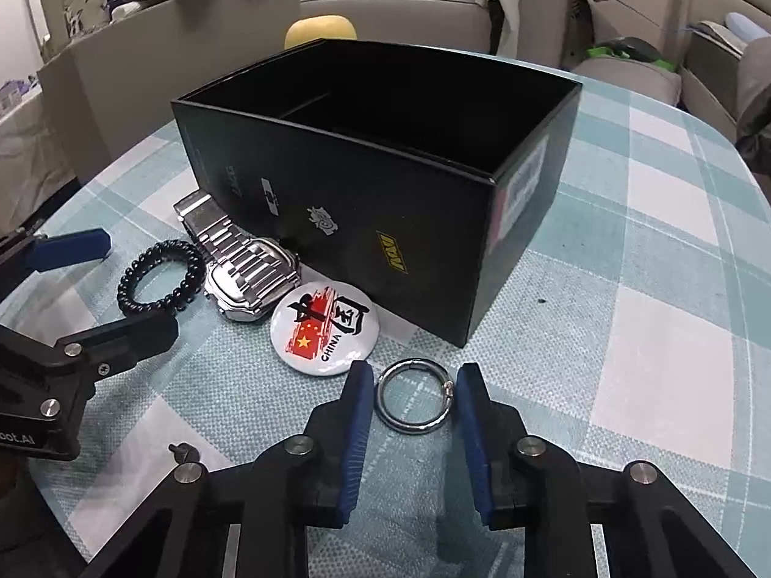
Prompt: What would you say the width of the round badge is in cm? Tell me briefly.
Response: 4.2 cm

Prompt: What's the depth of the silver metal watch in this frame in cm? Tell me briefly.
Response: The camera is 14.4 cm from the silver metal watch.

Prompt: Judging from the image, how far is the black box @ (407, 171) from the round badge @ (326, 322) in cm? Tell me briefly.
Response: Somewhere around 6.8 cm.

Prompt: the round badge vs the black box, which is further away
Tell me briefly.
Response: The round badge is farther.

